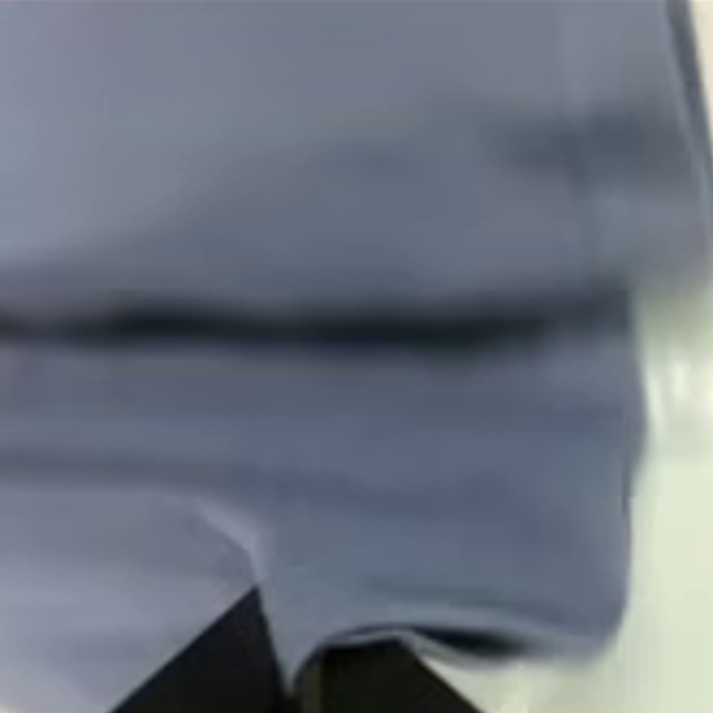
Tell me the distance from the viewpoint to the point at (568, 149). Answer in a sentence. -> The depth is 20.9 cm.
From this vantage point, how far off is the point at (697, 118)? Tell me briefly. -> Estimated at 19.6 cm.
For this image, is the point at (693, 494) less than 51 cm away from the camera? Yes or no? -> Yes
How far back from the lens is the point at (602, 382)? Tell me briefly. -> Close to 22.3 cm.
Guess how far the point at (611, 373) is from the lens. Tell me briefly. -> 22.1 cm or so.
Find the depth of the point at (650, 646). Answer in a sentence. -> I'd estimate 22.9 cm.
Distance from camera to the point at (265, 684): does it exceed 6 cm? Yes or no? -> Yes
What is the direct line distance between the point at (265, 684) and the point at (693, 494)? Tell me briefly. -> Close to 11.1 cm.
